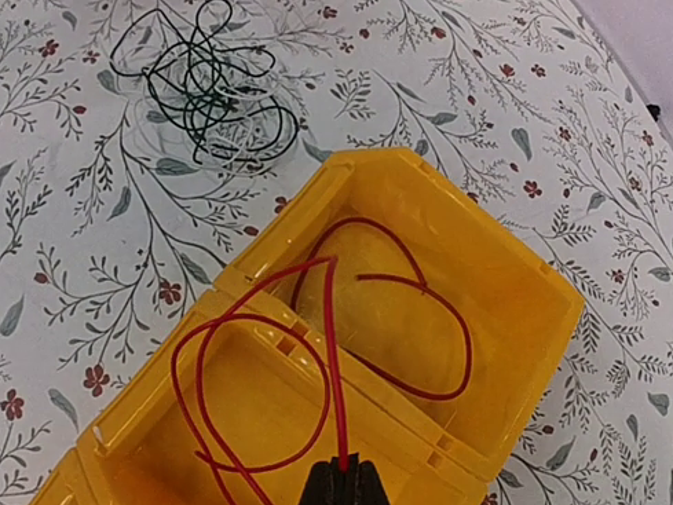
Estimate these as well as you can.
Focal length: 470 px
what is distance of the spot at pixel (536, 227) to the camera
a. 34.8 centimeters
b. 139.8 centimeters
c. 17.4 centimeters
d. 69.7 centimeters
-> a.
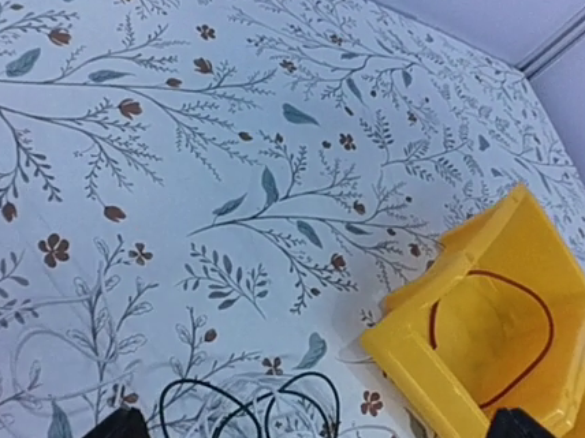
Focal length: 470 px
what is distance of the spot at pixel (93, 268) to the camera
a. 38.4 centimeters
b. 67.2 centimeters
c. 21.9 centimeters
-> c.
